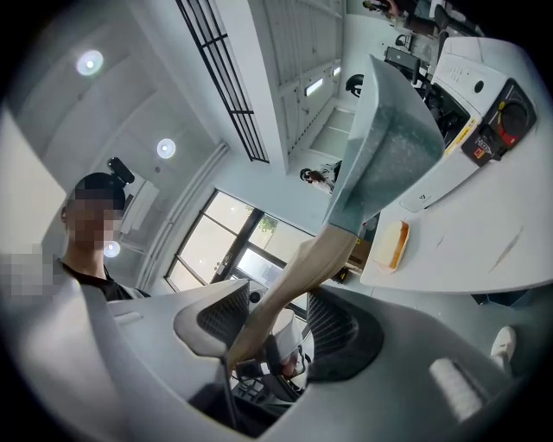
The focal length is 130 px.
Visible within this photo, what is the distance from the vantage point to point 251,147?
10.618 ft

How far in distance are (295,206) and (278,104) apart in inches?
85.40

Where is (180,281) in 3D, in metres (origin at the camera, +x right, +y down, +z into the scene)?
(-3.064, 1.964, 3.286)

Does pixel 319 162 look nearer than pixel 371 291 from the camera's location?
No

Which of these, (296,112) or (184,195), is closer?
(296,112)

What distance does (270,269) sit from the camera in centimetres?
299.8

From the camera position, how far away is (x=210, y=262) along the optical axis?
3298 millimetres

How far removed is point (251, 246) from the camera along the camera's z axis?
3227 millimetres

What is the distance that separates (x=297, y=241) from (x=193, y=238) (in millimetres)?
3132

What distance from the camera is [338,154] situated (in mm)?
3554

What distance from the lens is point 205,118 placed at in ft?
9.20

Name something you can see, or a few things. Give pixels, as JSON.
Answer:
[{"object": "pan", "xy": [389, 147]}, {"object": "handle", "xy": [289, 289]}]

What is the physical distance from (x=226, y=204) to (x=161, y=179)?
2.12 m

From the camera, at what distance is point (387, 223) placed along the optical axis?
0.39m

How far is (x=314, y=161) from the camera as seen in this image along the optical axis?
342.4cm

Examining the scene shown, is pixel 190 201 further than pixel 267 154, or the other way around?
pixel 190 201

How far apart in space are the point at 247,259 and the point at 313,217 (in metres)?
1.92

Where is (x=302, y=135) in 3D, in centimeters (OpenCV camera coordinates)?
(80.3, -271.6, 379.1)
